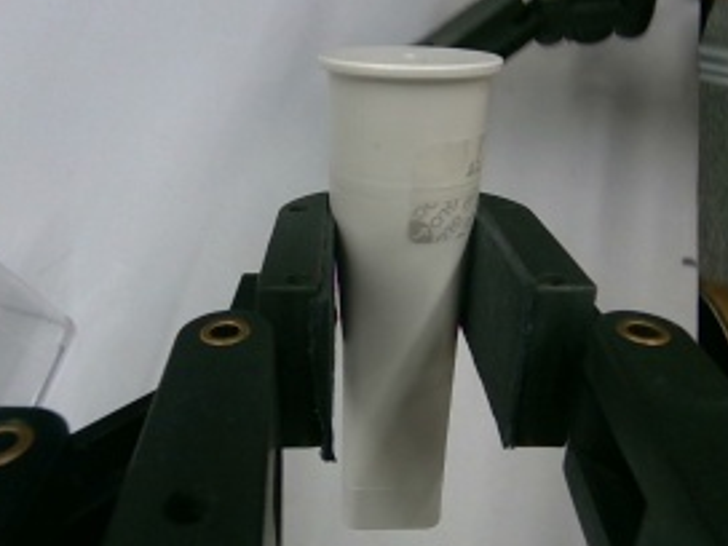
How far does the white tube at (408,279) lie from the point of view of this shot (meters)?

0.099 m

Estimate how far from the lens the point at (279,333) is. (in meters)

0.079 m

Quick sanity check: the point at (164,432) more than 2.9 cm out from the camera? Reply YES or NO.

YES

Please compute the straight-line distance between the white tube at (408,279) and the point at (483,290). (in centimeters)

1.3 cm

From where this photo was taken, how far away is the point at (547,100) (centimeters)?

28.3 cm

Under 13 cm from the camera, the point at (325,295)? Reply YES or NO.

YES

